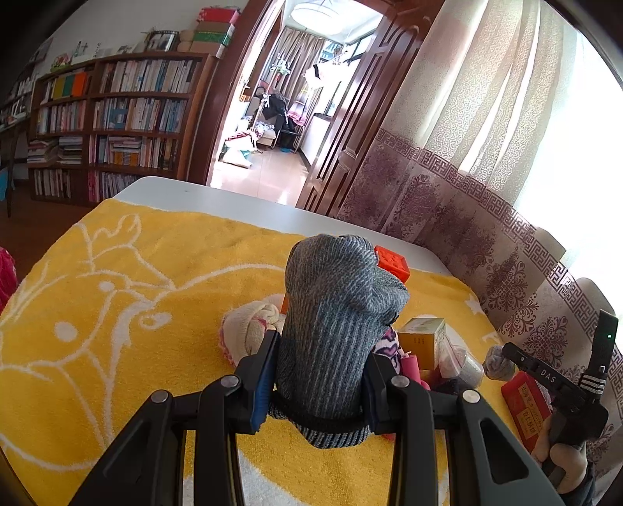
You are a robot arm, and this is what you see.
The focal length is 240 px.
How much further from the camera does the sock ball near (497,362) appear to be than the grey knitted sock near (334,311)? A rough figure will do. -> 139 mm
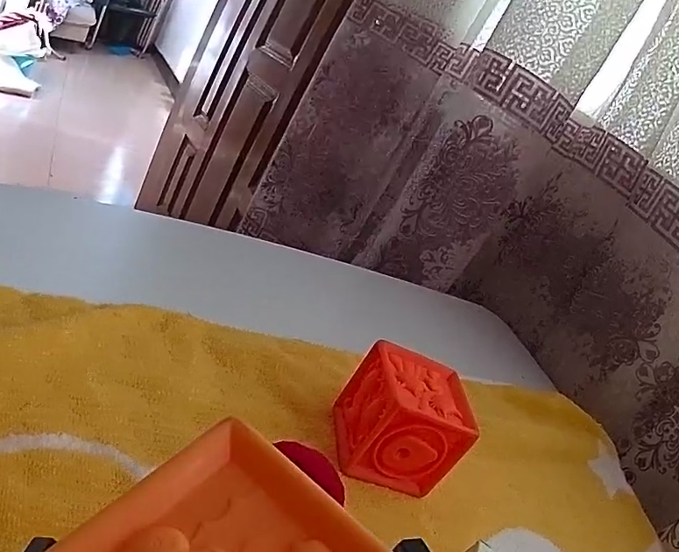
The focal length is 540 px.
How much further from the camera does the open doorway near (62,15) appear to be than the spot at (661,463)? A rough figure will do. -> 2678 mm
